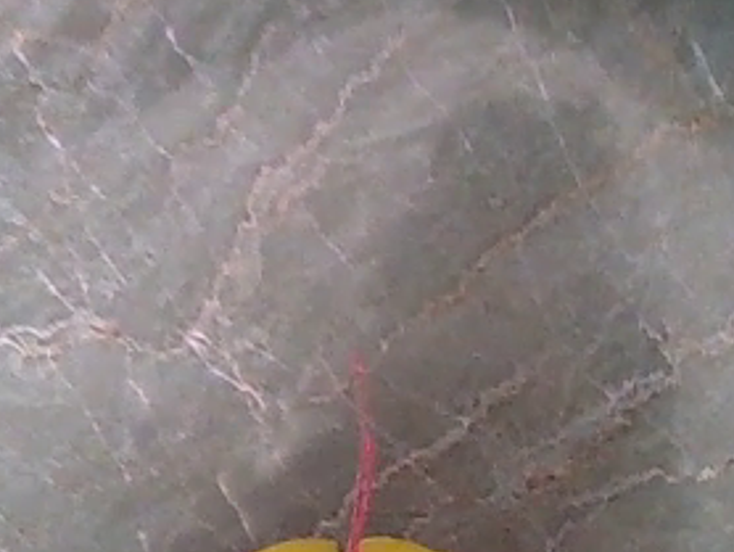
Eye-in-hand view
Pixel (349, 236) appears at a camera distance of 0.171 m.
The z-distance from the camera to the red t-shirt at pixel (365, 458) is 0.175 m.
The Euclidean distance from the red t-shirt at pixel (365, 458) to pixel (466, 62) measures 0.068 m.
